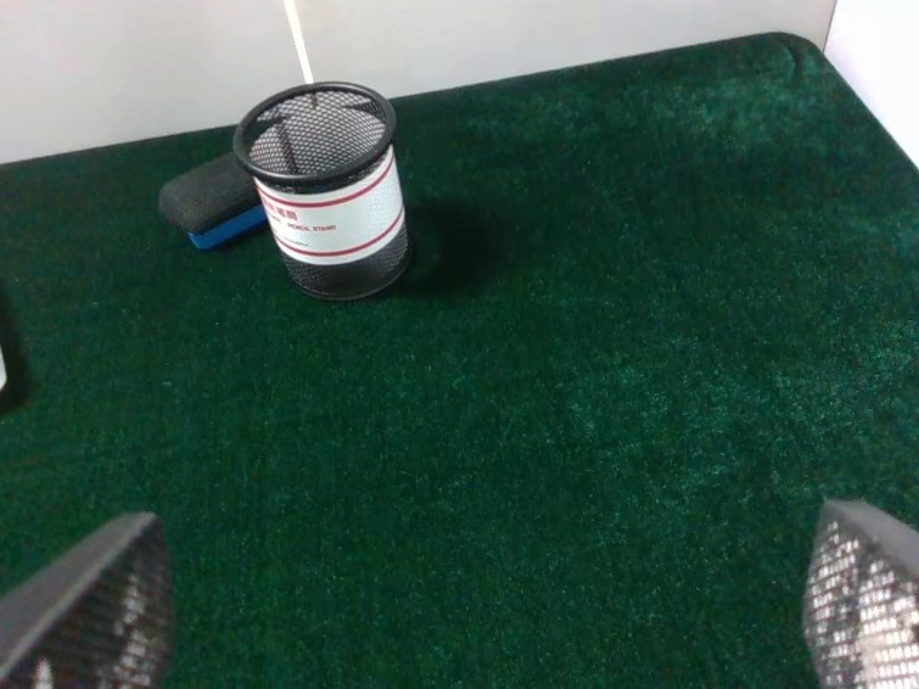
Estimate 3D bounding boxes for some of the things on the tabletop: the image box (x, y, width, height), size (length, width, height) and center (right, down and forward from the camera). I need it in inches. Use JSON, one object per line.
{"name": "white object", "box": [256, 145, 149, 121], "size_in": [3.0, 1.1, 3.1], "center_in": [-2.6, -2.4, 20.1]}

